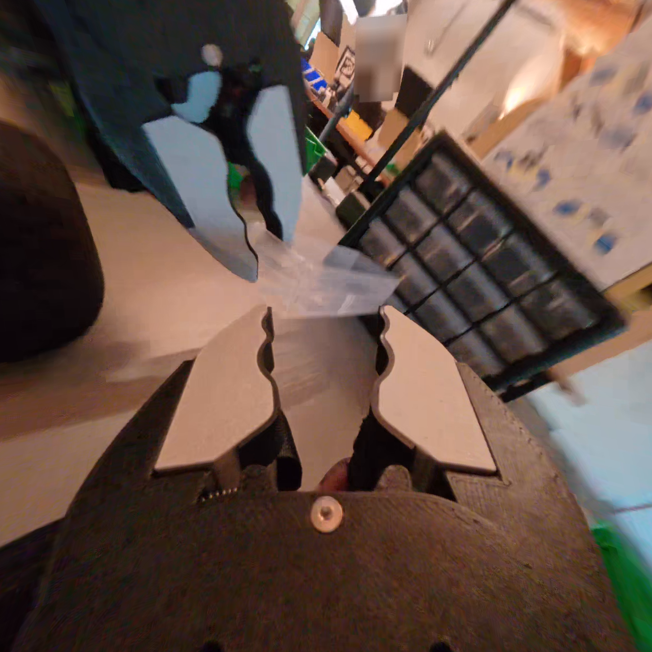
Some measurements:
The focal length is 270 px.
The surface at (539, 80) vs the surface at (144, 274): is the first one nearer the camera?
No

Less than 100 mm from the camera: is that where the surface at (544, 315) is?
No

How far away from the viewer does the surface at (612, 459) sit in millimeters? Leave out the unit.
3430

Work out how far the surface at (639, 112) is from the surface at (612, 459). Give it in millimeters. Leave out the unit.
4797

How far away from the viewer does the surface at (639, 112) sit in millimeters? Leave out the unit.
388

Tell me how far into the scene the surface at (225, 55) sits, measured from the camera. Give it in millimeters. Leave out the unit.
104

Distance, the surface at (544, 315) to the surface at (539, 80) in millimeters? Leave out the unit.
5977

Quick one: depth of the surface at (140, 1) in millimeters? Leave out the unit.
84

